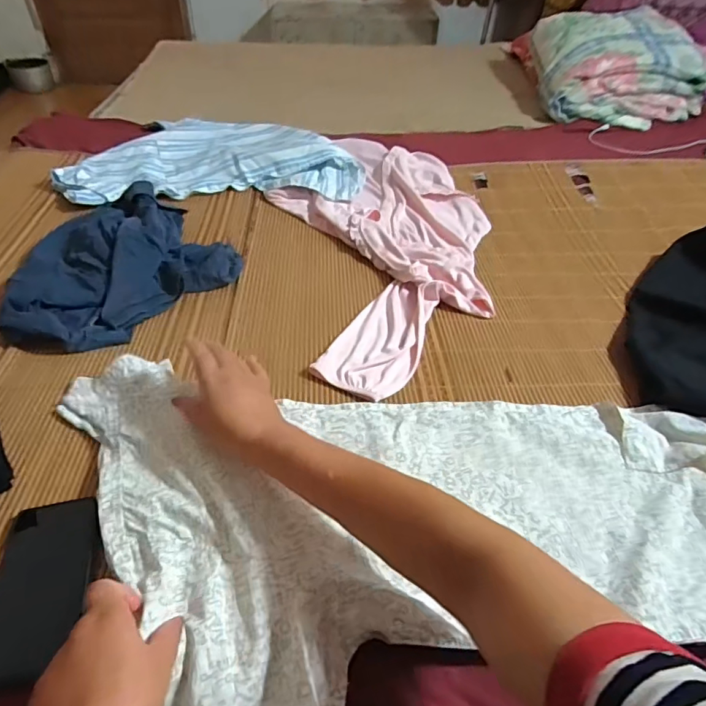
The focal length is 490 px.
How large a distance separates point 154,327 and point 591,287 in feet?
2.400

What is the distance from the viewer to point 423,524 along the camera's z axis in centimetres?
34.7

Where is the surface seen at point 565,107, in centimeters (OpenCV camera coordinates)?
(59.0, -68.0, 138.7)

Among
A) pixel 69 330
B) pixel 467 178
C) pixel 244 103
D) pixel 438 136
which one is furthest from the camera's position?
pixel 244 103

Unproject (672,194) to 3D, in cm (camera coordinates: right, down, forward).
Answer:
(73.9, -36.5, 115.8)

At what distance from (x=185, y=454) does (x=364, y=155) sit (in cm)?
91.6

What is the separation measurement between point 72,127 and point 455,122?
107.0cm

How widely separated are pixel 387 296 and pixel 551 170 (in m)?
0.636

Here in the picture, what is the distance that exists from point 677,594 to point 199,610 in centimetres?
42.0

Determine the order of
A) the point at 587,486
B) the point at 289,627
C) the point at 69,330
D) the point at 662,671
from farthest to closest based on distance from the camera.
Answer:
the point at 69,330 → the point at 587,486 → the point at 289,627 → the point at 662,671

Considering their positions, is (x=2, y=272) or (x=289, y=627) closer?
(x=289, y=627)

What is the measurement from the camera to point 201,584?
41.1 cm

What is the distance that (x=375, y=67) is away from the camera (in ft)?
5.669

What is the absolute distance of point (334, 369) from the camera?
644 mm

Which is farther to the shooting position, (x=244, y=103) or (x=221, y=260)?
(x=244, y=103)

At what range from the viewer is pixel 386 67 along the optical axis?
1723 millimetres

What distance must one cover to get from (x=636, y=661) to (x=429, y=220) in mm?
818

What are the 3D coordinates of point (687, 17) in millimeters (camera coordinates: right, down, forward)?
(1099, -1101, 1659)

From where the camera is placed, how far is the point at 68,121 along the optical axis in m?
1.148

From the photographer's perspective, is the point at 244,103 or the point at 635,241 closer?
the point at 635,241

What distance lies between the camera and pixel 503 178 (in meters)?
1.116

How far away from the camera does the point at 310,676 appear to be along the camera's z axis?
358mm

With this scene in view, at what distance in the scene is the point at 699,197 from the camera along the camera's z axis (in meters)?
1.110
